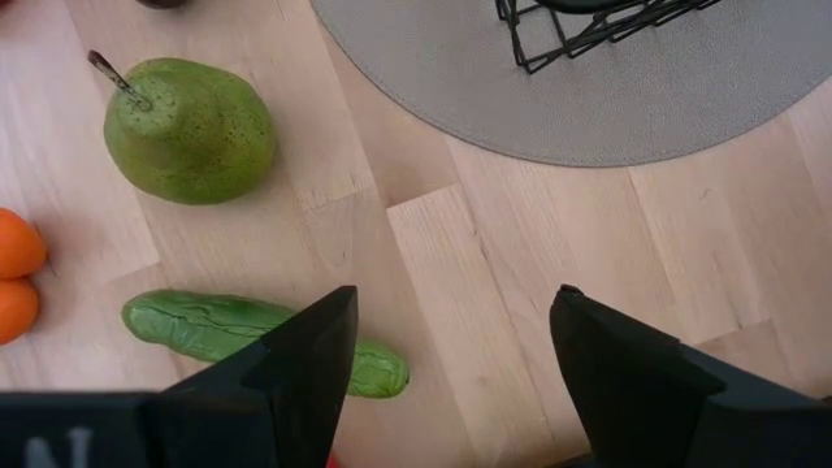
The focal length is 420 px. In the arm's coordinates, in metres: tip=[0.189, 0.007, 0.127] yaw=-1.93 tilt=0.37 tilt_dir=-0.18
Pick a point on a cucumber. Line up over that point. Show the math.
Cucumber: at (247, 330)
Spot straight below the gripper: (448, 268)
Gap right in the image ≈ -0.101 m
Gap up in the image ≈ -0.029 m
Image right, in the arm's axes = (cos(yaw), sin(yaw)) = (cos(-1.93), sin(-1.93)) = (-0.352, -0.936)
Image up, in the arm's axes = (-sin(yaw), cos(yaw)) = (0.936, -0.352)
Move = gap right * image right + gap up * image up = -0.101 * (-0.352, -0.936) + (-0.029) * (0.936, -0.352) = (0.008, 0.105) m
Goal = tip + move = (0.189, 0.007) + (0.008, 0.105) = (0.197, 0.112) m
Distance to move = sqrt(0.008^2 + 0.105^2) = 0.105 m
Lined up already (within 0.02 m)? 0.105 >= 0.02, so no
